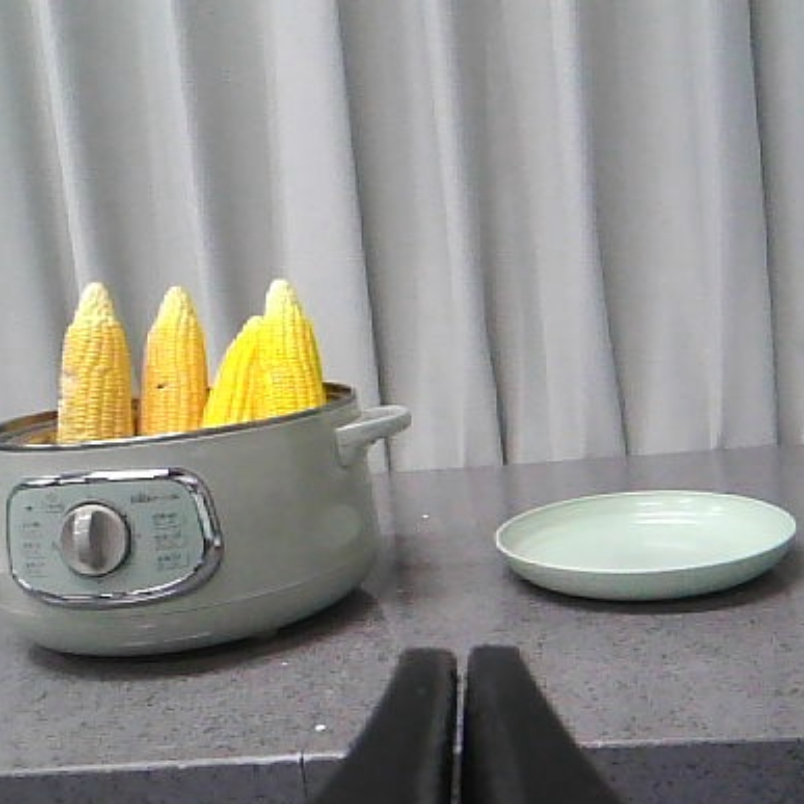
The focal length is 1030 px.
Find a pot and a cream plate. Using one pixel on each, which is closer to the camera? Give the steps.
Pot: at (142, 545), depth: about 55.8 cm
Cream plate: at (622, 545), depth: about 72.7 cm
Depths: 55.8 < 72.7
Closer: pot
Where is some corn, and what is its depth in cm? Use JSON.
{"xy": [96, 354], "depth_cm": 69.9}
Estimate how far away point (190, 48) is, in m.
1.01
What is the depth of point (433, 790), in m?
0.09
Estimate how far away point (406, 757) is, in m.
0.09
